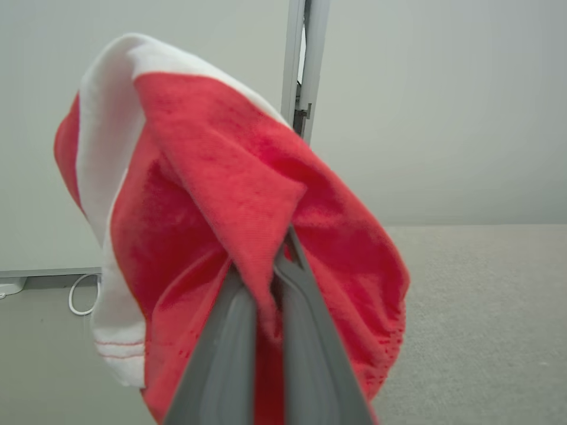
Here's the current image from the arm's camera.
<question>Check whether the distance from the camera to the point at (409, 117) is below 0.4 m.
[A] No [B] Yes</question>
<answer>A</answer>
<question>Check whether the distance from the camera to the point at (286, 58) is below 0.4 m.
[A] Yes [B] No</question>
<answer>B</answer>
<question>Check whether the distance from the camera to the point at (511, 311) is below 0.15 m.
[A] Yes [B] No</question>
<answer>B</answer>
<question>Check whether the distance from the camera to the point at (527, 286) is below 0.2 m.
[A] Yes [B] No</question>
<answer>B</answer>
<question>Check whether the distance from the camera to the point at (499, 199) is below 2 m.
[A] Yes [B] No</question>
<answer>A</answer>
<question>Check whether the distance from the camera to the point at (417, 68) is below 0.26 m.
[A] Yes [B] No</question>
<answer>B</answer>
